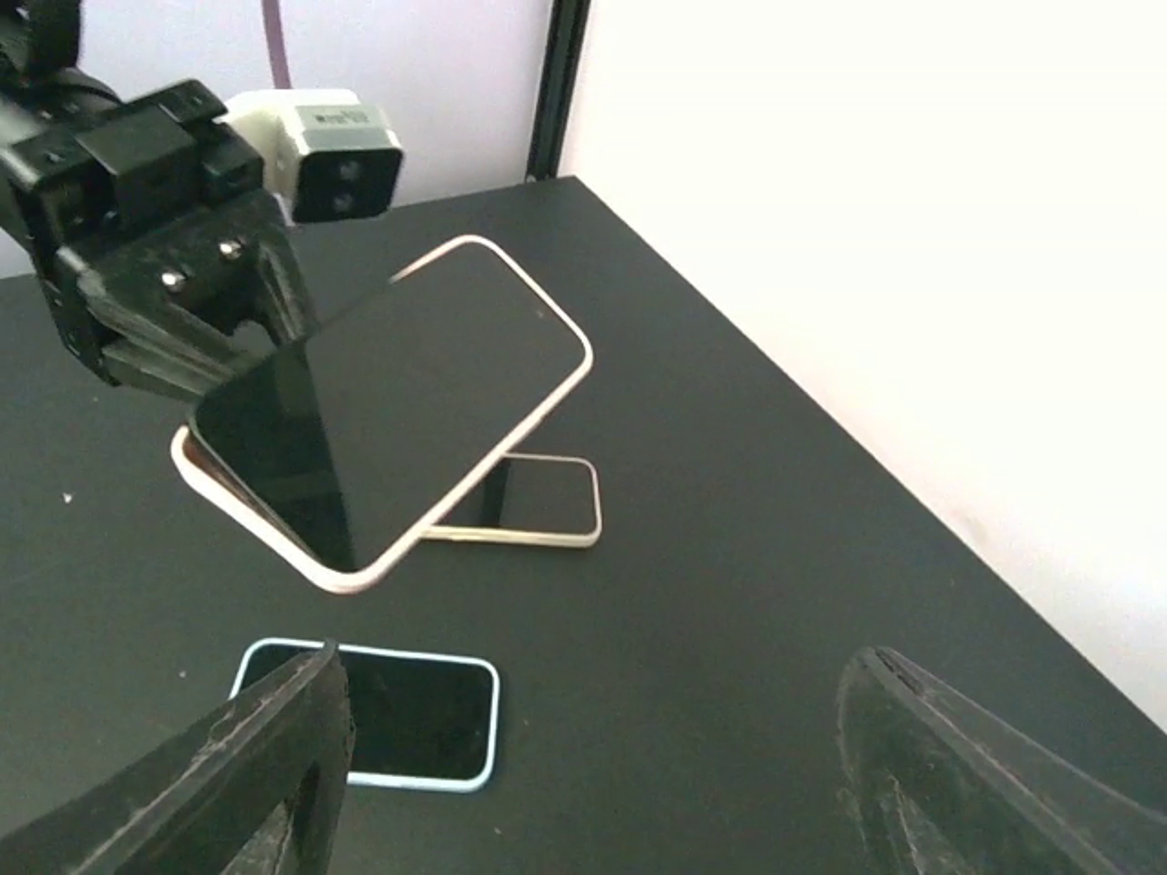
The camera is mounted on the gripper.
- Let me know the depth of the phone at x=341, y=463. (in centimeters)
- 21.3 cm
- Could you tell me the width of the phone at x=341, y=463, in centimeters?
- 7.0 cm
